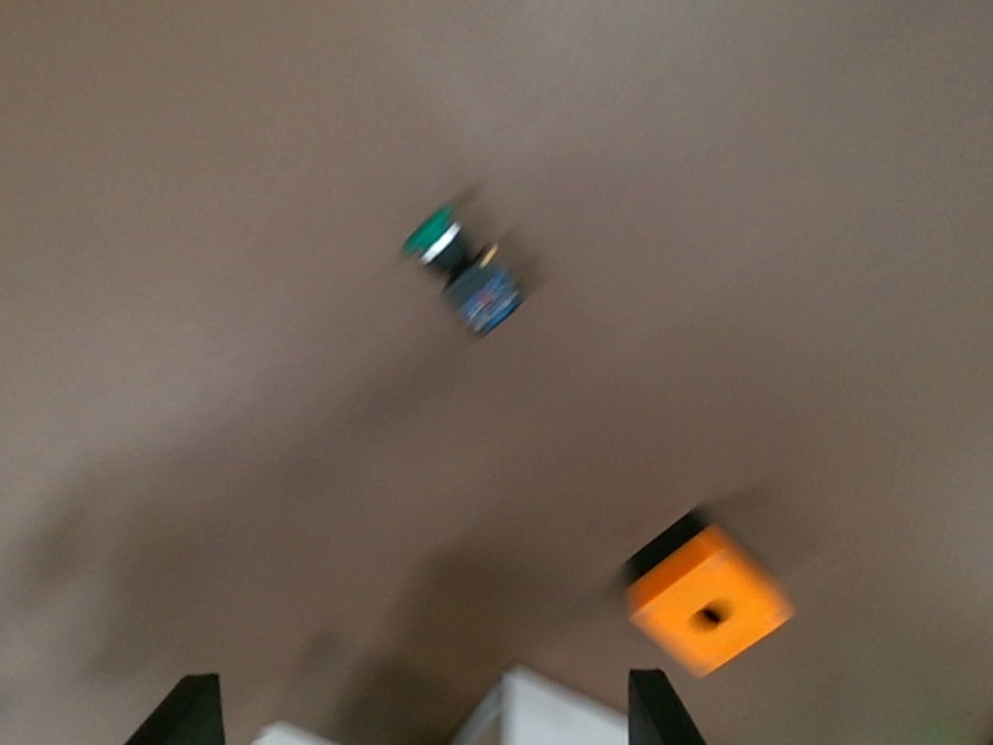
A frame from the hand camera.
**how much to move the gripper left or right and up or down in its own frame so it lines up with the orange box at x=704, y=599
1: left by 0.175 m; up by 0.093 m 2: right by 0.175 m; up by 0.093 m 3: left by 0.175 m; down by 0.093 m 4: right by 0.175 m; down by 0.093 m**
4: right by 0.175 m; down by 0.093 m

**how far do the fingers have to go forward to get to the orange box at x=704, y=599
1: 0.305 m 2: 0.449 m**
1: 0.305 m

